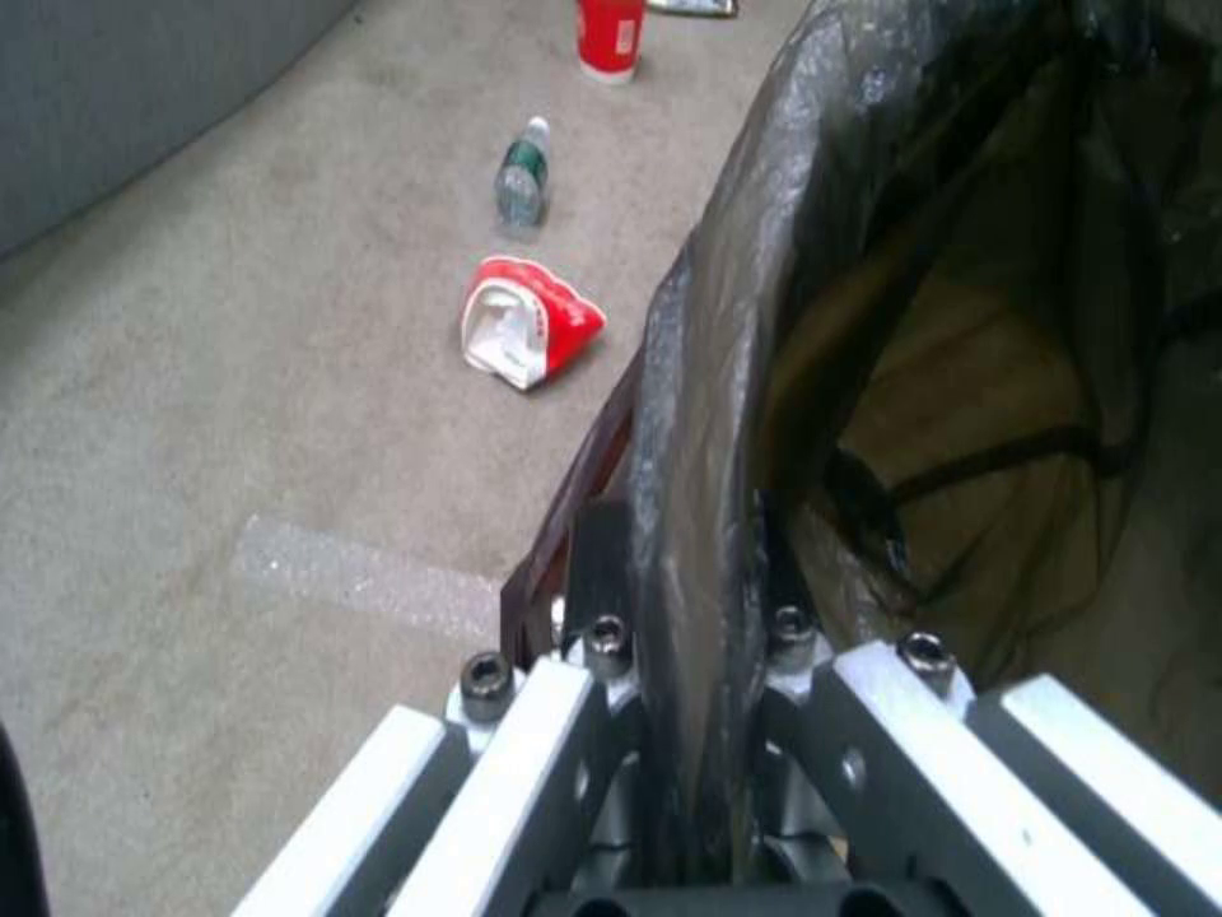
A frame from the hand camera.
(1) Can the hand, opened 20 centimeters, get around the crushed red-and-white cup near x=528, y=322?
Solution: Yes
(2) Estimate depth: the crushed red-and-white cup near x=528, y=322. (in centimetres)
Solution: 65 centimeters
